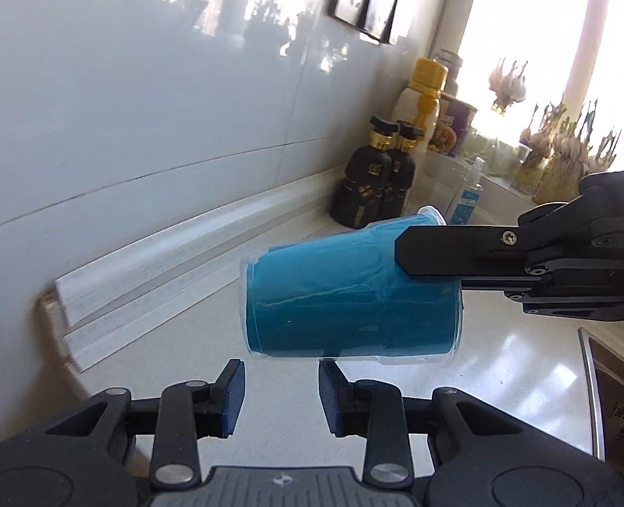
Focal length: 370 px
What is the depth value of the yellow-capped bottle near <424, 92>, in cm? 43.5 centimeters
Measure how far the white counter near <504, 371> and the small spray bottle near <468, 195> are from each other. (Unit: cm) 27.5 centimeters
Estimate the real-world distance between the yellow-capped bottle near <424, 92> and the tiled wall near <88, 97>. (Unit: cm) 42.0 centimeters
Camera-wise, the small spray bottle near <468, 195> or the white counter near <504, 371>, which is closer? the white counter
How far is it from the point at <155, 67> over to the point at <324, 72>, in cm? 19.4 centimeters
